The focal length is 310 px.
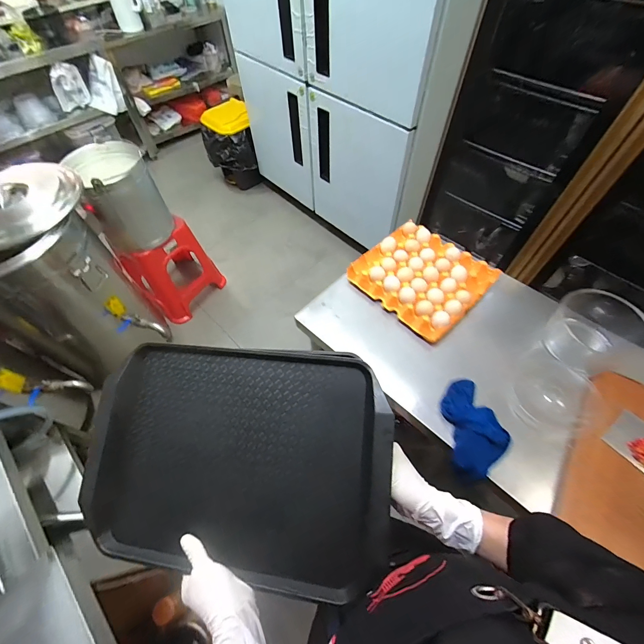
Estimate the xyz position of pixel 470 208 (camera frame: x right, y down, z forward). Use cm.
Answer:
(71.3, -54.2, 147.5)

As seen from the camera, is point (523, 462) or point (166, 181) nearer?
point (523, 462)

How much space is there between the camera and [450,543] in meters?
0.394

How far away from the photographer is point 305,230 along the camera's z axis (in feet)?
6.489

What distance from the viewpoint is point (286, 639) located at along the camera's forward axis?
45.4cm

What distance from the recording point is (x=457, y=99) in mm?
1175

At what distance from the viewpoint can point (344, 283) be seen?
32.94 inches

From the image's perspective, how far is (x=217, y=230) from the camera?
6.957 feet

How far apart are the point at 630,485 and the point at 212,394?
2.486 feet

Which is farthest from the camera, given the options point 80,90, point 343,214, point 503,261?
point 80,90

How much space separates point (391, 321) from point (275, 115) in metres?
1.487

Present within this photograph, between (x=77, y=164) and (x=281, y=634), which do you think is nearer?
(x=281, y=634)

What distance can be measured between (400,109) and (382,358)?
0.971 m

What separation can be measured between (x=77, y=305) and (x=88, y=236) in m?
0.252

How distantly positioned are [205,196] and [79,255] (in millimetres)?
1413

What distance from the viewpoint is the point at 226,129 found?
192.5cm

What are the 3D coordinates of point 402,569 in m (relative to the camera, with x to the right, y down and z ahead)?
(0.092, 0.285, 0.355)

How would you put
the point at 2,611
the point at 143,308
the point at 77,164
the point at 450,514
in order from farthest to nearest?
the point at 143,308 → the point at 77,164 → the point at 2,611 → the point at 450,514

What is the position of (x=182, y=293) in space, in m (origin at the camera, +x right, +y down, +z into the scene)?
(-0.742, -0.154, 1.644)

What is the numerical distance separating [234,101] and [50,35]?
1111 mm

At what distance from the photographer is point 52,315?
1.094 m

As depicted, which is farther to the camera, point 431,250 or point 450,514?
point 431,250

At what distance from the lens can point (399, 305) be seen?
0.772 m
